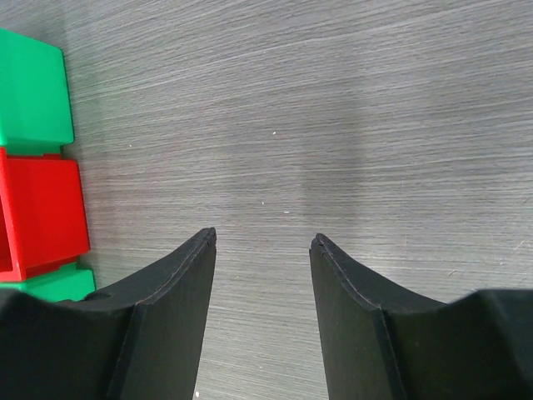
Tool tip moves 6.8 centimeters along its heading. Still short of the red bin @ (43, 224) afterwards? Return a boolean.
true
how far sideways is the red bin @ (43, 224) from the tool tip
left 213 millimeters
